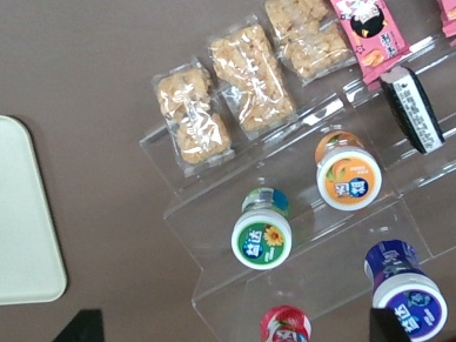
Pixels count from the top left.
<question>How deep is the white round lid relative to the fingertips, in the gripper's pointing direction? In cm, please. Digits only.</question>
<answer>25.5</answer>
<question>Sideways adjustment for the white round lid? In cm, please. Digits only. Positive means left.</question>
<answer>-0.1</answer>
